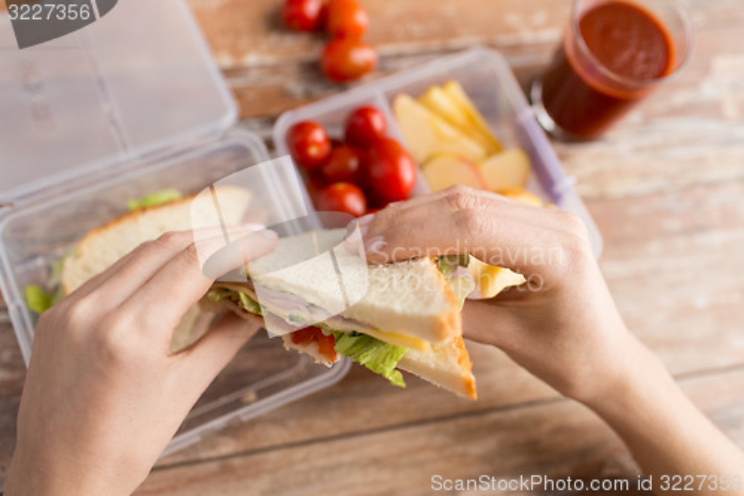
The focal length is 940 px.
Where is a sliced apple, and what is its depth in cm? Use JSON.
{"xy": [432, 133], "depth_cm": 54.2}
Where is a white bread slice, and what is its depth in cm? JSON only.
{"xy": [378, 310], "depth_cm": 40.7}
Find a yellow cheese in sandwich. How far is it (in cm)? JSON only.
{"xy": [401, 340], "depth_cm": 41.0}
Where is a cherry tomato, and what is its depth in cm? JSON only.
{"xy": [390, 170], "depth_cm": 51.0}
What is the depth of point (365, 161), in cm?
53.3
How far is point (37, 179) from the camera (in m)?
0.510
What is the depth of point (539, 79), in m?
0.575
